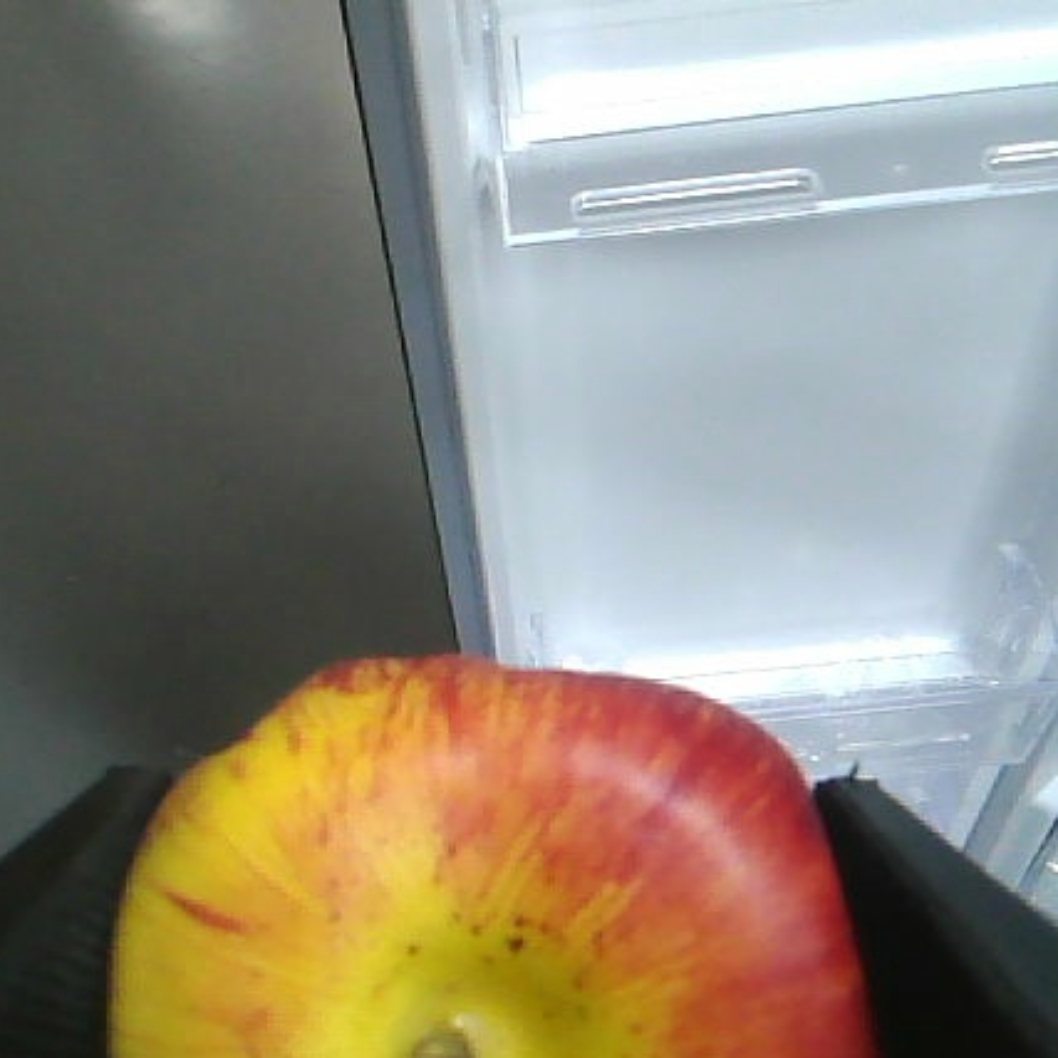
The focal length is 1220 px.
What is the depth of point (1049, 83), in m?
0.438
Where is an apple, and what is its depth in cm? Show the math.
Location: (489, 927)
Edges: (120, 922), (848, 922)
Size in pixels = 848 − 120 = 728 px
Actual size ≈ 5.8 cm
Distance from the camera = focal length × actual size ÷ size in pixels = 1220 × 5.8 ÷ 728 = 9.7 cm
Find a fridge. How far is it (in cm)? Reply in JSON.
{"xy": [853, 333], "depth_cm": 55.0}
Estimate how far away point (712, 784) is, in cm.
10.0
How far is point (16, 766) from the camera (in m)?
1.096
